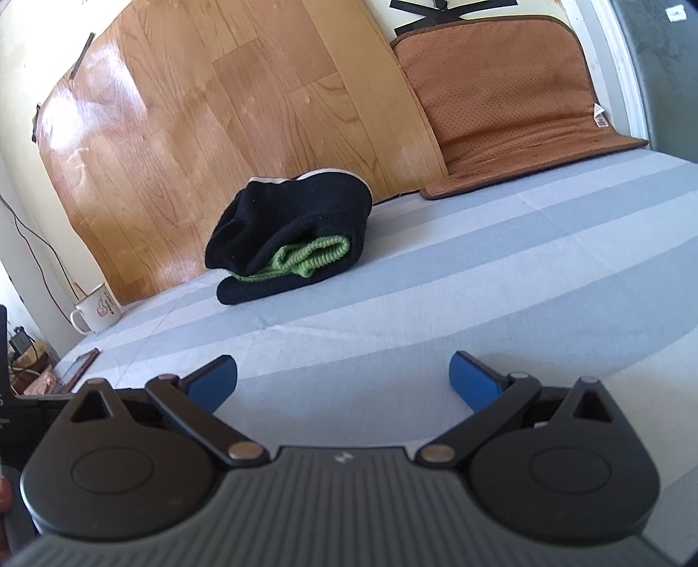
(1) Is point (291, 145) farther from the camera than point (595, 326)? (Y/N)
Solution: Y.
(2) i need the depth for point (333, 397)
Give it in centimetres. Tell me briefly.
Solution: Estimated at 17.1 cm.
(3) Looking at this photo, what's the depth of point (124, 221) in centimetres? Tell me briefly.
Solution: Point (124, 221) sits about 54.0 cm away.
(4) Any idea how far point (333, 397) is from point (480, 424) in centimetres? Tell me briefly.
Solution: 11.8 cm or so.
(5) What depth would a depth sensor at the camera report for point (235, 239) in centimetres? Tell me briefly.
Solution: The depth is 31.9 cm.
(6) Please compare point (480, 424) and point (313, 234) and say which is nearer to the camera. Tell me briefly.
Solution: Point (480, 424) is in front.
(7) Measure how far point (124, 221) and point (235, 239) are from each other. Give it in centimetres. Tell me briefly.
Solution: Roughly 40.9 cm.
